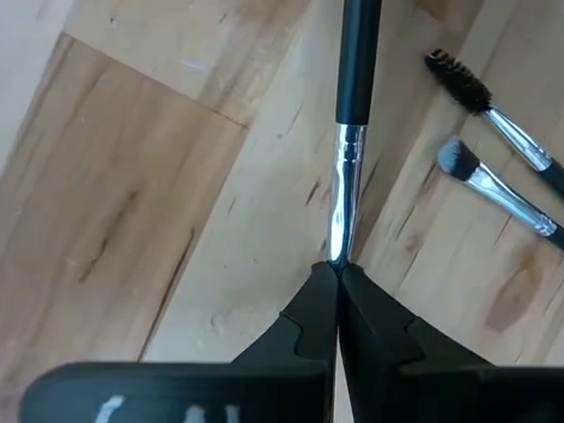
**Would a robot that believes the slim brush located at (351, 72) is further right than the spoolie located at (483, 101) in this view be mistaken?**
Yes

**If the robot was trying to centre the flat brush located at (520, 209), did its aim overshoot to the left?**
Yes

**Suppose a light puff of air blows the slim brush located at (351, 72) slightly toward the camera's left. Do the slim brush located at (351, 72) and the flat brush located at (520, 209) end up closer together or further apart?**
Further apart

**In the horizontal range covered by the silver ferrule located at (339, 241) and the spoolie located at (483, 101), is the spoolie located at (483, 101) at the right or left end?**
Right

